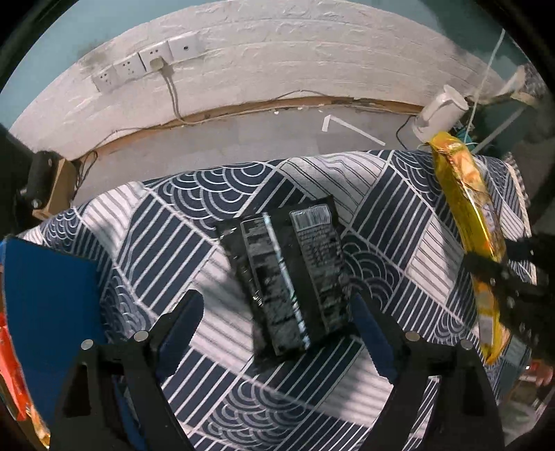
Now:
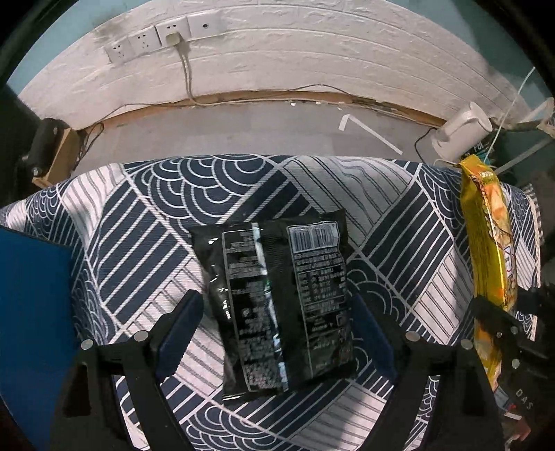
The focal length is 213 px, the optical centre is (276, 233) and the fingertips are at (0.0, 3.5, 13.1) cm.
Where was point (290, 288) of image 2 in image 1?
[298, 258]
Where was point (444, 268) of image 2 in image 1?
[428, 235]
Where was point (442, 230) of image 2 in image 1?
[420, 203]
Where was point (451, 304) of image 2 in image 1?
[442, 267]
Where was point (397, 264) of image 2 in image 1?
[384, 235]
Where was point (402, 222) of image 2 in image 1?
[382, 200]
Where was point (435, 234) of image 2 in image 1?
[414, 207]
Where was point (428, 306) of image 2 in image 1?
[420, 270]
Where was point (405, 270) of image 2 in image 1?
[392, 240]
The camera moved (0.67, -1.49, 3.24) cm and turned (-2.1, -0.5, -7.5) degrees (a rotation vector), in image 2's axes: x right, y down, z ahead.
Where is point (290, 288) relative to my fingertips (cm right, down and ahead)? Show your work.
Match in image 1: (298, 258)
Lens distortion: small
With the camera's turn undone = (298, 258) rotated by (2.1, 0.5, 7.5) degrees = (297, 253)
Shift in y = 253 - 288 = -35 px
Pixels from centre = 253 - 233 = 20 px
Depth = (focal length * move down - pixels from centre * move ahead) / shift = (213 * (-1.49) - 20 * 3.24) / (-35) = (-317.37 - 64.8) / (-35) = -382.17 / (-35) = 10.9 cm
Right of the camera = (x - centre x) * depth / focal length = (290 - 276) * 10.9 / 213 = 0.7 cm
Down from the camera = (y - centre y) * depth / focal length = (288 - 233) * 10.9 / 213 = 2.8 cm
From the fingertips = (right, down, depth) - fingertips = (0.7, 2.8, 10.9) - (0.0, 3.5, 13.1) = (0.7, -0.7, -2.2) cm
Would the fingertips close on that exact spot? maybe
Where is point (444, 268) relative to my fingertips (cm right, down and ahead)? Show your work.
Match in image 1: (428, 235)
Lens distortion: too large to triangulate
Estimated depth: about 14.1 cm
Right of the camera: about 14.7 cm
Down from the camera: about 3.0 cm
From the fingertips = (right, down, depth) - fingertips = (14.7, 3.0, 14.1) - (0.0, 3.5, 13.1) = (14.7, -0.5, 1.0) cm
Would the fingertips close on that exact spot? no
